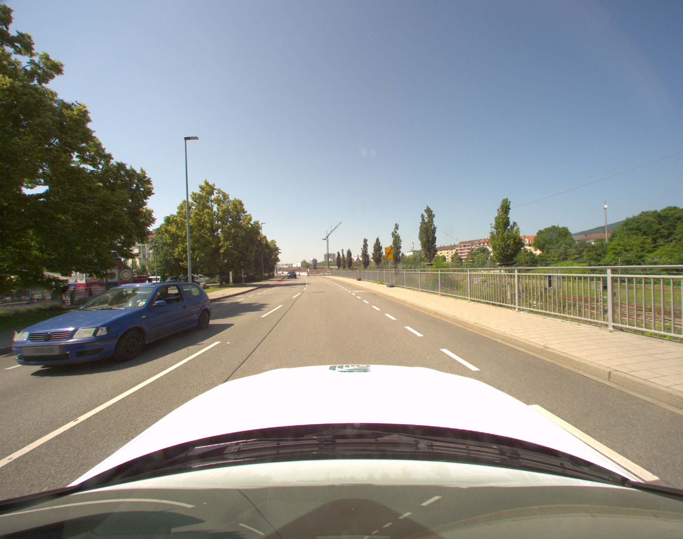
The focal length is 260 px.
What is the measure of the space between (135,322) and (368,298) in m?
9.83

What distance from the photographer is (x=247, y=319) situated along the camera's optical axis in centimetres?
837

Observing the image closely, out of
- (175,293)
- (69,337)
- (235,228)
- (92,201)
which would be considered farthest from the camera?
(235,228)

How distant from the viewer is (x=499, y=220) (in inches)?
394

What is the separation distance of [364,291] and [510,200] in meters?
10.4

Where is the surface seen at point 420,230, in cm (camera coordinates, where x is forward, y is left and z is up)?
(1711, -499, 246)

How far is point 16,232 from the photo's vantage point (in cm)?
932

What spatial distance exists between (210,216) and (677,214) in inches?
5072

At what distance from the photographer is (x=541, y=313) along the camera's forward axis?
7.34 m

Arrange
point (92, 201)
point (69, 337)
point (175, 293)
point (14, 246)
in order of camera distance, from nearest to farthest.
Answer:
point (69, 337) → point (175, 293) → point (92, 201) → point (14, 246)

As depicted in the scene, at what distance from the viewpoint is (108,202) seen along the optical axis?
9543 millimetres

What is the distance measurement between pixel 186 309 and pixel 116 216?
6.28 metres

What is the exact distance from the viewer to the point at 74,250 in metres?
9.56

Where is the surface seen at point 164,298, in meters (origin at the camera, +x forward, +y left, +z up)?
(6.17, 4.40, -0.72)

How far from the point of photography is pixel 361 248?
3799 centimetres

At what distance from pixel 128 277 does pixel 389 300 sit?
26.4 meters

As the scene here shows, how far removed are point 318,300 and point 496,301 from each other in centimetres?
786

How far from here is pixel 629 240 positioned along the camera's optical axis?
71088mm

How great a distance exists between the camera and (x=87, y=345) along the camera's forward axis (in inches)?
163

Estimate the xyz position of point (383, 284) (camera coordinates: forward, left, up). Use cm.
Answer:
(2211, -326, -144)

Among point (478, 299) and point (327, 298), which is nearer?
point (478, 299)

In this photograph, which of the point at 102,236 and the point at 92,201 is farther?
the point at 102,236
